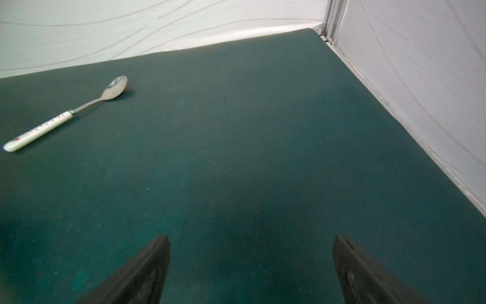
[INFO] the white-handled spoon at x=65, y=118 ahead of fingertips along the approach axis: 20.1 cm
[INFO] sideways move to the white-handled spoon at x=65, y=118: 29.6 cm left
